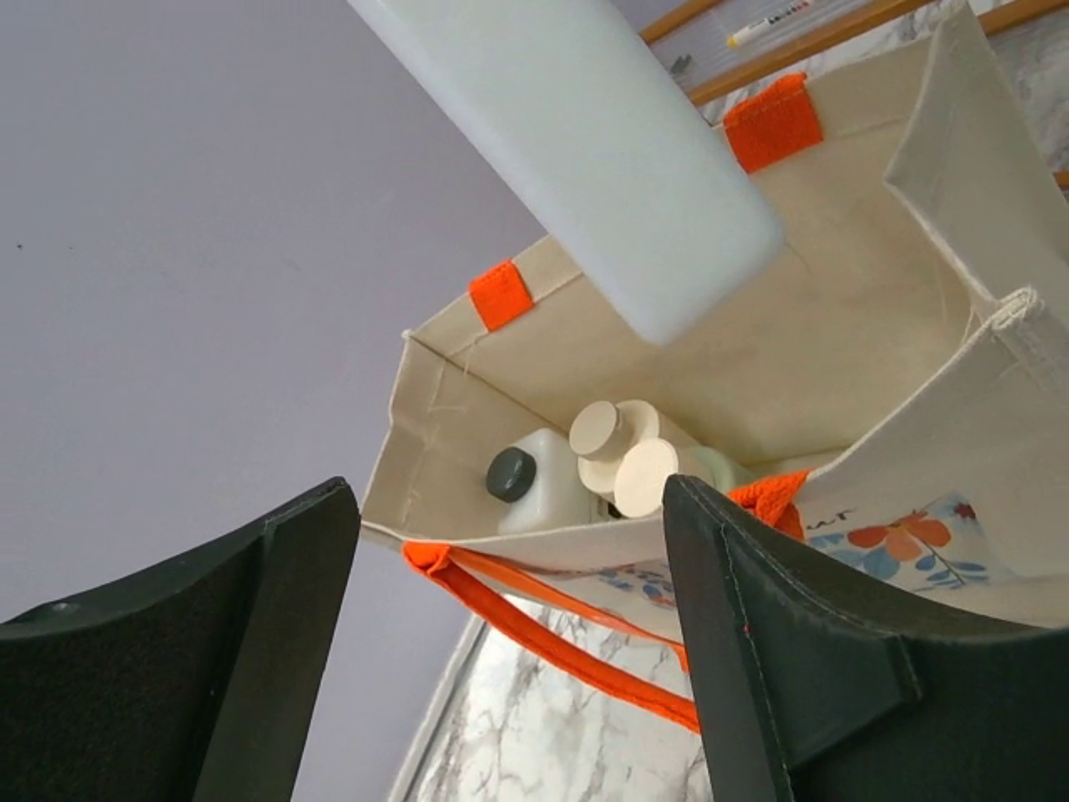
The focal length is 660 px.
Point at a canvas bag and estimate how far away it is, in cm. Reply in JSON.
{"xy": [886, 375], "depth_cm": 38.6}
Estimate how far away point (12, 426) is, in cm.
47.8
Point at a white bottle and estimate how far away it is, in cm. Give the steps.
Position in the image: (607, 426)
Edge pixels: (578, 466), (660, 414)
Apparent size = √((660 − 578)² + (466 − 414)²) = 97 px
Physical size ≈ 6.3 cm
Distance = focal length × physical size / apparent size = 660 × 6.3 / 97 = 42.9 cm
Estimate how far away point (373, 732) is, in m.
0.66
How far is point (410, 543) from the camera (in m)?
0.32
